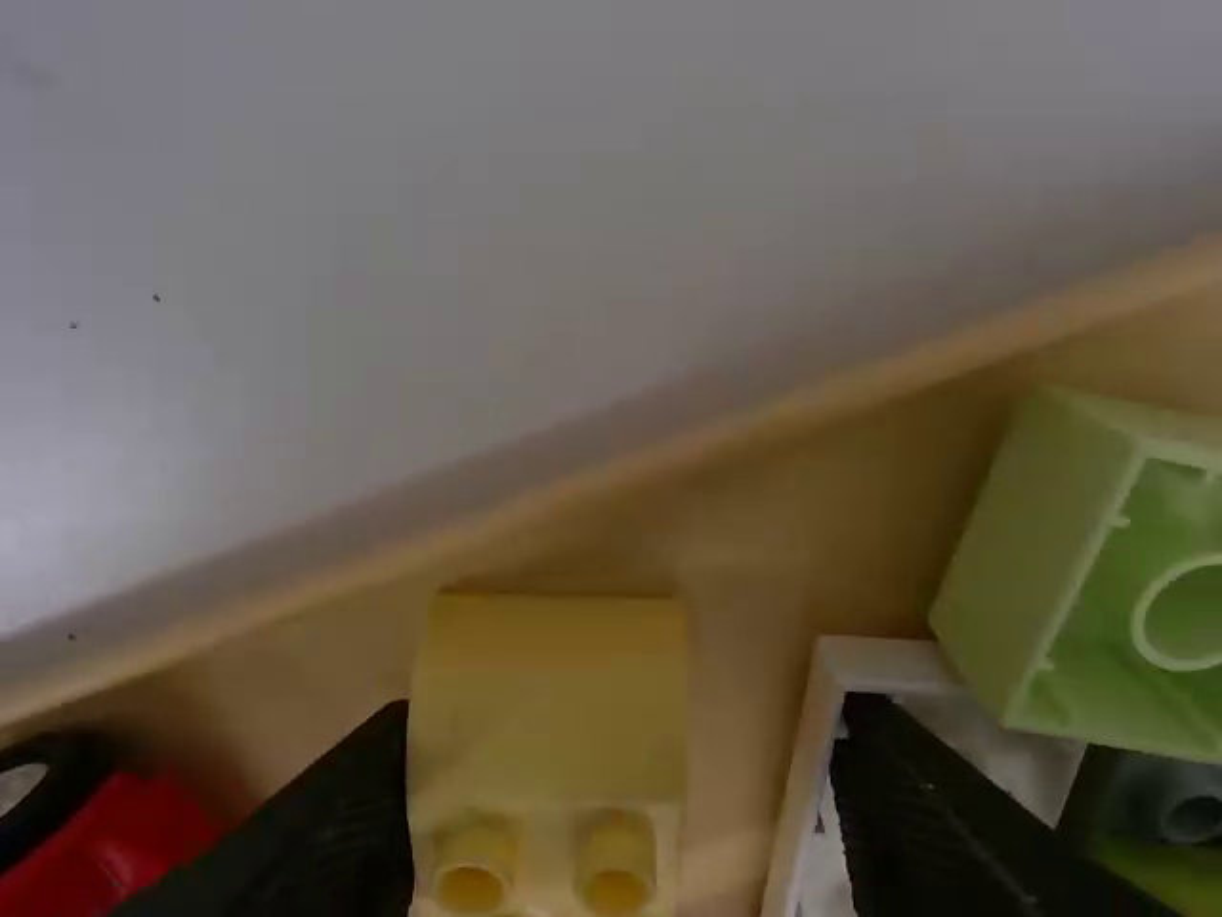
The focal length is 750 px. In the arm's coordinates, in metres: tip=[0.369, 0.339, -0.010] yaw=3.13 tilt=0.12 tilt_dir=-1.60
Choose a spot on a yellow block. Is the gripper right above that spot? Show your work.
Yellow block: pixel (550, 717)
Going straight down, the gripper lands at: (631, 736)
Gap right in the image: about -0.007 m
Gap up in the image: about 0.016 m
Image right, in the arm's axes = (cos(yaw), sin(yaw)) = (cos(3.13), sin(3.13)) = (-1.000, 0.012)
Image up, in the arm's axes = (-sin(yaw), cos(yaw)) = (-0.012, -1.000)
Move = gap right * image right + gap up * image up = -0.007 * (-1.000, 0.012) + 0.016 * (-0.012, -1.000) = (0.007, -0.016) m
Goal = tip + move = (0.369, 0.339) + (0.007, -0.016) = (0.376, 0.323) m
Length of the move = sqrt(0.007^2 + (-0.016)^2) = 0.017 m
Lined up (within 0.02 m)? 0.017 < 0.02, so yes
